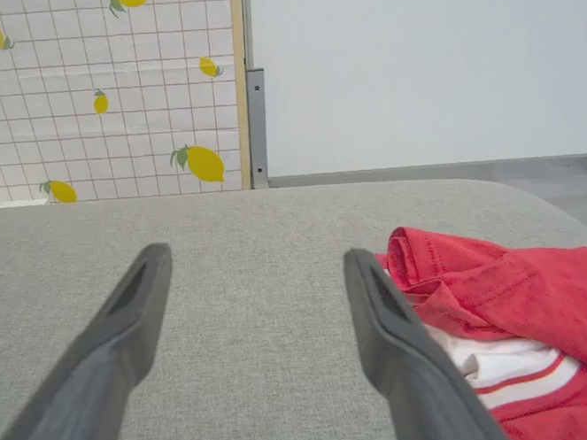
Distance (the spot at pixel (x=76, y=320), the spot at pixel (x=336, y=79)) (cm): 94.8
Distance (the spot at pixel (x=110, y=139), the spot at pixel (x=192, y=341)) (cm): 76.3
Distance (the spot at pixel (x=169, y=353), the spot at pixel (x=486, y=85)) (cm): 114.4
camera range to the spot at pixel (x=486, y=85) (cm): 116.5
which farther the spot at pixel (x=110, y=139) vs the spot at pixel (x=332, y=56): spot at pixel (x=332, y=56)
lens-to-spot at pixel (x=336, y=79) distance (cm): 109.8
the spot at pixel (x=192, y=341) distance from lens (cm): 27.5
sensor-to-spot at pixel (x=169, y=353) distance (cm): 26.5
